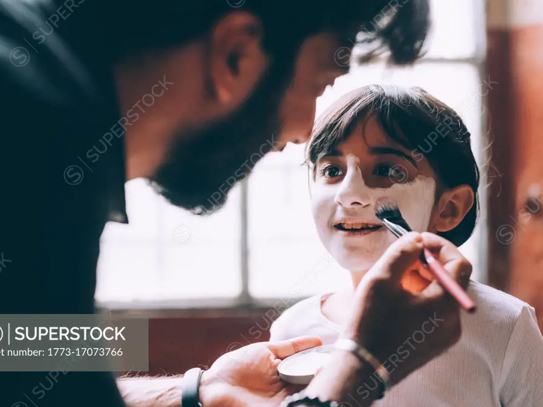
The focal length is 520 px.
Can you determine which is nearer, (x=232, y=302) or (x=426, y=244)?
(x=426, y=244)

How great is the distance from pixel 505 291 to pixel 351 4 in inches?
18.3

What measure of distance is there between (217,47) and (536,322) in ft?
1.88

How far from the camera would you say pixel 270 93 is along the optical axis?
0.75 meters

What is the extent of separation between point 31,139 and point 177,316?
1.04 feet

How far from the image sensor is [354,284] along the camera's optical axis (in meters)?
0.75

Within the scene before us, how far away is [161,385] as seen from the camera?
774 millimetres

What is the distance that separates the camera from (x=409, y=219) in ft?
2.35

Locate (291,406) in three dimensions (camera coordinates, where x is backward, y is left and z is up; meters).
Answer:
(-0.65, -0.02, -0.25)

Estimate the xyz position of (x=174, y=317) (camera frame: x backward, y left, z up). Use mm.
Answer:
(-770, 143, -170)

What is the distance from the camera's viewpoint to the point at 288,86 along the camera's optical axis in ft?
2.42

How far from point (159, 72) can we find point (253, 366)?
1.44ft

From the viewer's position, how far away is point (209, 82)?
0.72 meters

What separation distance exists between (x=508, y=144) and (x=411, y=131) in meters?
0.16

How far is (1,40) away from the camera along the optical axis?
25.3 inches

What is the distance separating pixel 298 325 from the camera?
0.76 metres

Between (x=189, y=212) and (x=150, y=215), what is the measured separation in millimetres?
59

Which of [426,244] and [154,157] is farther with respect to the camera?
[154,157]

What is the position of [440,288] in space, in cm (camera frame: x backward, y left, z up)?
(-60, -20, -10)

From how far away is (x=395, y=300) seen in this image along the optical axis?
0.62 metres
